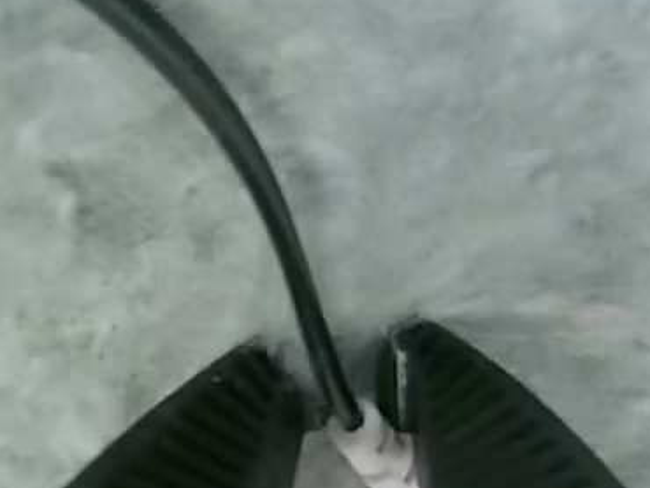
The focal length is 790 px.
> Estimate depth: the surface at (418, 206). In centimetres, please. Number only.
11.4
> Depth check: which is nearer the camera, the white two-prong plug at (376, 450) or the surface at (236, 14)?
surface at (236, 14)
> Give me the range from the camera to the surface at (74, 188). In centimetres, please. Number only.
10.8
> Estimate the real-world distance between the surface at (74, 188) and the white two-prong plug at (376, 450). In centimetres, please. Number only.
5.9
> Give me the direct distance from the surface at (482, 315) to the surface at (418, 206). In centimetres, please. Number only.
2.4
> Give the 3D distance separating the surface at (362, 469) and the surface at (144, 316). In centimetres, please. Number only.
4.1
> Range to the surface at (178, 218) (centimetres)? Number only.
11.2
